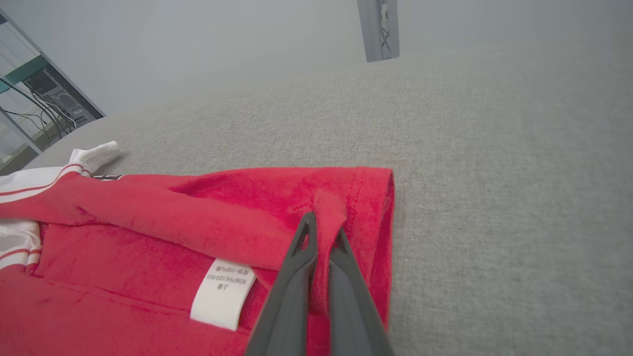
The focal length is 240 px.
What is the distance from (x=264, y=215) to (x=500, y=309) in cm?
11.0

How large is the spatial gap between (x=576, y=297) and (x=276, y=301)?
0.345 ft

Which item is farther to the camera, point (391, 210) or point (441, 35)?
point (441, 35)

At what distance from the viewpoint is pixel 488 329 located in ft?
0.277

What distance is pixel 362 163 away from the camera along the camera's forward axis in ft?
0.504

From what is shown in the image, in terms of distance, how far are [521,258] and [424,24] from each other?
51.7 centimetres

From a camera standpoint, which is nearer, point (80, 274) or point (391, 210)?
point (391, 210)

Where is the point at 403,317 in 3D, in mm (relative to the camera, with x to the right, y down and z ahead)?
(34, 47, 95)

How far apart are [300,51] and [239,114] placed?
38.2 cm

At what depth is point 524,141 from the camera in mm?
131

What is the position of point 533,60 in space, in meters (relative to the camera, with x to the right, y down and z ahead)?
(0.171, -0.107, 0.182)

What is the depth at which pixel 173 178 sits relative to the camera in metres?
0.173

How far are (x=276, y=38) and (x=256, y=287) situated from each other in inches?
23.24

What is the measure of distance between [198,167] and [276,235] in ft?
0.428

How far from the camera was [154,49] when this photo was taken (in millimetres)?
645

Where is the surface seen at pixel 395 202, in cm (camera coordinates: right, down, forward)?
(4.2, 0.3, 12.8)

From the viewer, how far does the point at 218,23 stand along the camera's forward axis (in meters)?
0.554

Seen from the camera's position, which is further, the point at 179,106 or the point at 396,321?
the point at 179,106

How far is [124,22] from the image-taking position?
606 mm

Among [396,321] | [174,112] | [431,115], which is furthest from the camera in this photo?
[174,112]

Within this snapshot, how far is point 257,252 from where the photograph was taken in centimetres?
11.4

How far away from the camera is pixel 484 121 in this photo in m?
0.150

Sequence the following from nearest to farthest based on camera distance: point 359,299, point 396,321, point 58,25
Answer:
point 359,299, point 396,321, point 58,25
